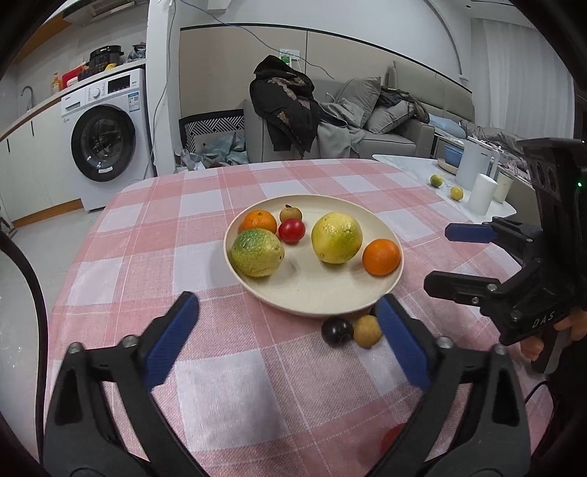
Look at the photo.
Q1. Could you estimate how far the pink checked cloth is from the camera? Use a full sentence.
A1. From the lens, the pink checked cloth is about 13.0 centimetres away.

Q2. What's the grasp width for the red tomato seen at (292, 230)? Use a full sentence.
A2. The true width of the red tomato seen at (292, 230) is 3.1 centimetres.

